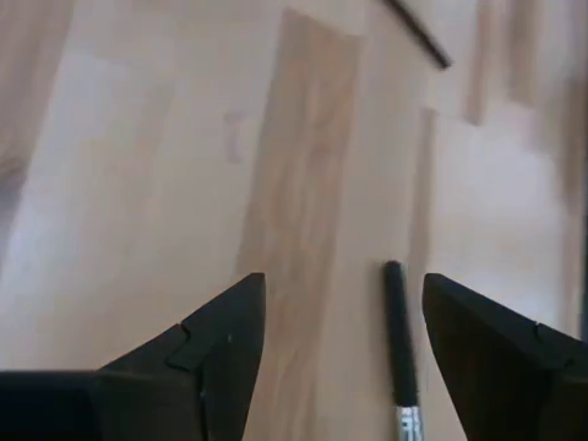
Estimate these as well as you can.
The silver ferrule is at a depth of 20.6 cm.
With respect to the fingers, the silver ferrule is located on the right.
